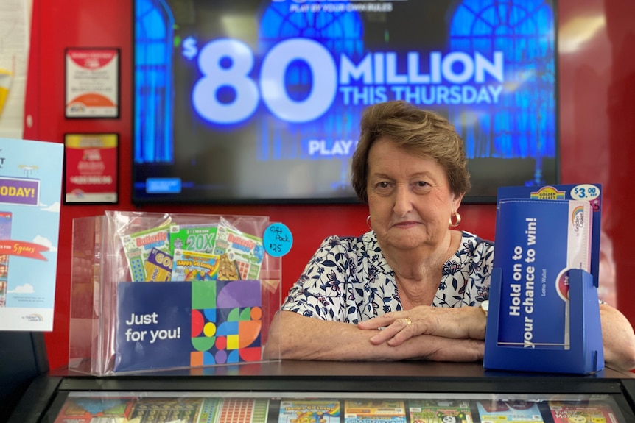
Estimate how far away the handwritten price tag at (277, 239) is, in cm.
122.0
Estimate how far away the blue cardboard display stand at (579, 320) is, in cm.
107.1
